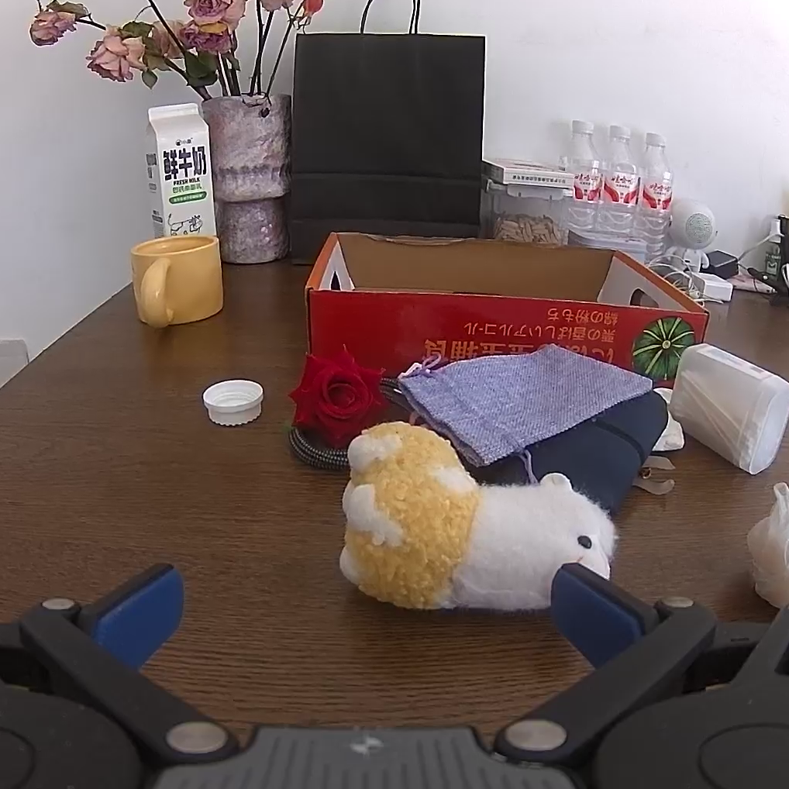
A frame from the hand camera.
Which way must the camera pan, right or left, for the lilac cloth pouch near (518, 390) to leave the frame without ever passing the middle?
left

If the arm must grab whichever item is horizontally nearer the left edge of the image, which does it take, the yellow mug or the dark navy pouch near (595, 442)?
the yellow mug

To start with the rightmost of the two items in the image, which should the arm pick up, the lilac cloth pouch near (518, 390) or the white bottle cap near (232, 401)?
the lilac cloth pouch

